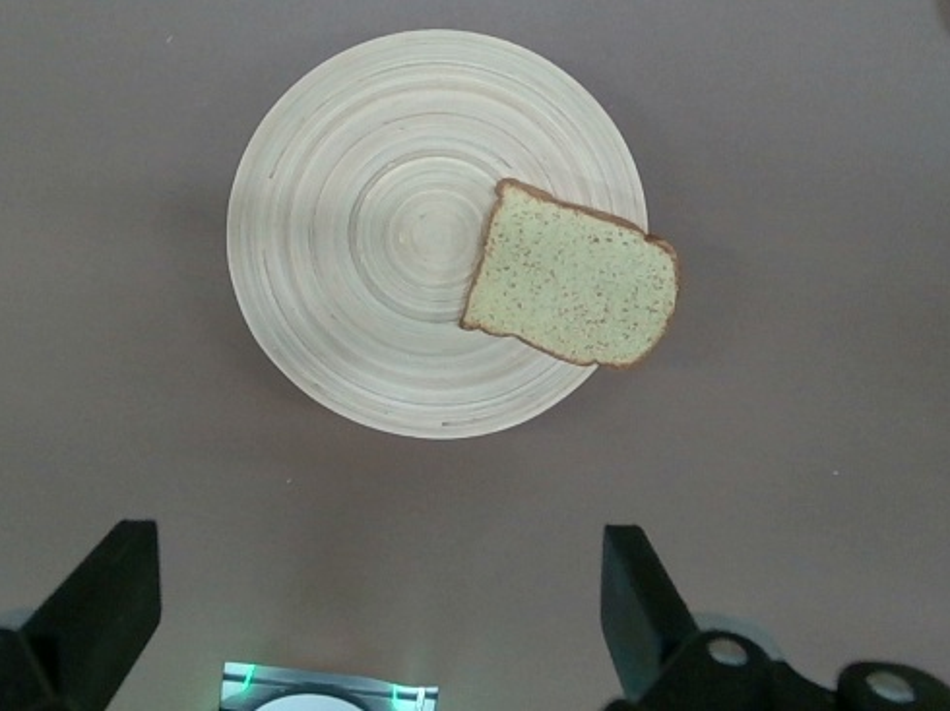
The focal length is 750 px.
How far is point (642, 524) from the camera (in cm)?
64.3
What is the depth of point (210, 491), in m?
0.629
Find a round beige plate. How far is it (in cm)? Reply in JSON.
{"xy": [373, 167], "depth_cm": 54.9}
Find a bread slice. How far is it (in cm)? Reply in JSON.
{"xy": [570, 279], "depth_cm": 53.5}
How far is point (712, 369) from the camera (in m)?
0.605
